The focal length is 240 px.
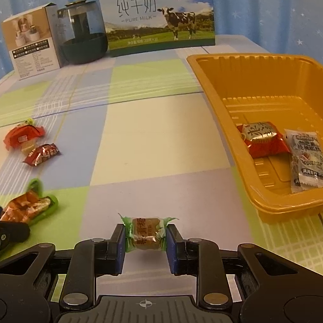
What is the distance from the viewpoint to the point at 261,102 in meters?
0.33

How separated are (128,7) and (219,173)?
0.48m

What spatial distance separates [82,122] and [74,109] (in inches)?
1.86

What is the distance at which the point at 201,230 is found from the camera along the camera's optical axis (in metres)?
0.19

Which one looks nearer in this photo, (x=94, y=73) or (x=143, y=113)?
(x=143, y=113)

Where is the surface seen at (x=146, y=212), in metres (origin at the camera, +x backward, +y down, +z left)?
(-0.209, 0.046, 0.013)

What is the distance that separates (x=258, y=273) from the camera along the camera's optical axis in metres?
0.07

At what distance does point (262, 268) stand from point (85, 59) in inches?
23.86

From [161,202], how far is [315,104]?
0.917ft

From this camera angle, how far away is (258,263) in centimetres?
7.2

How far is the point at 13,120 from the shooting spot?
379 millimetres

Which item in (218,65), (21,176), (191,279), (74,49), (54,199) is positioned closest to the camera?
(191,279)

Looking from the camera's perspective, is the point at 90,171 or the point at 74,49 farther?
the point at 74,49

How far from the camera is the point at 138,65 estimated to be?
19.17 inches

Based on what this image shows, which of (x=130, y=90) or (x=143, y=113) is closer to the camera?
(x=143, y=113)

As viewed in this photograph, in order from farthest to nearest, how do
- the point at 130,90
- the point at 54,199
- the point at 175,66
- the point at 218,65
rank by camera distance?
the point at 175,66
the point at 130,90
the point at 218,65
the point at 54,199

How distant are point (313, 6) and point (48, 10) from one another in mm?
798

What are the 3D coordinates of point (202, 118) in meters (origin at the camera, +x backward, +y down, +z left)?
(-0.314, -0.058, -0.054)

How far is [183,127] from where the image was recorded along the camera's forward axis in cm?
30.2

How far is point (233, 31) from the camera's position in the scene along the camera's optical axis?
69.6cm

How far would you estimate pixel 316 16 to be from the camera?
1.843ft

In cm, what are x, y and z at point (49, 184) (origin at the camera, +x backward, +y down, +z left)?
(-24.7, 2.5, 12.6)

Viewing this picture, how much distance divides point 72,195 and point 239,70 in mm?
282
